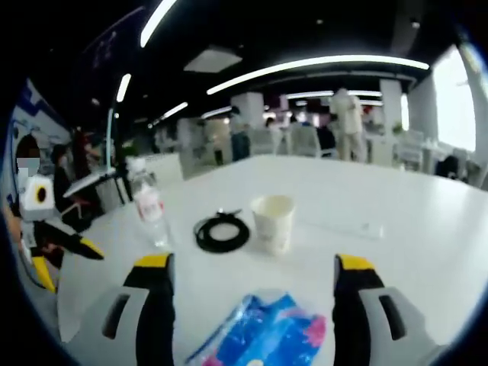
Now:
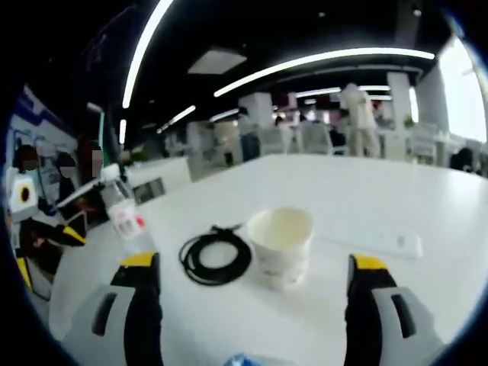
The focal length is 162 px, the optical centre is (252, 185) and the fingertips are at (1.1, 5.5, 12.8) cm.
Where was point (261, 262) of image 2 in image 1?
[258, 230]
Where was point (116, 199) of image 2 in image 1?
[140, 186]
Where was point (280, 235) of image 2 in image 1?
[272, 209]
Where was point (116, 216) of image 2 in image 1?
[141, 201]
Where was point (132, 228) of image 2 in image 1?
[156, 211]
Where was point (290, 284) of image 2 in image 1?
[279, 248]
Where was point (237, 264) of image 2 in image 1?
[239, 238]
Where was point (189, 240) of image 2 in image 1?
[199, 222]
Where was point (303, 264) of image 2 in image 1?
[288, 232]
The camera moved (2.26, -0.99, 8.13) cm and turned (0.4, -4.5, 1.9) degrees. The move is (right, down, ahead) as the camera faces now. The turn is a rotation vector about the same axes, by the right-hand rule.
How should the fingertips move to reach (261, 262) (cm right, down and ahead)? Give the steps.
Same point in image 1: (258, 230)
Lens distortion: too large to triangulate
Depth ≈ 14.6 cm
Right of the camera ≈ 0.9 cm
Down from the camera ≈ 7.6 cm
From the fingertips = (right, down, depth) - fingertips = (0.9, 7.6, 14.6) - (1.1, 5.5, 12.8) = (-0.2, 2.1, 1.8) cm
If I closed now, would that point be between the fingertips? no
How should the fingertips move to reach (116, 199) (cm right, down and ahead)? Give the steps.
Same point in image 1: (140, 186)
Lens distortion: too large to triangulate
Depth ≈ 17.4 cm
Right of the camera ≈ -19.8 cm
Down from the camera ≈ 2.1 cm
From the fingertips = (right, down, depth) - fingertips = (-19.8, 2.1, 17.4) - (1.1, 5.5, 12.8) = (-20.9, -3.4, 4.6) cm
If I closed now, would that point be between the fingertips? no
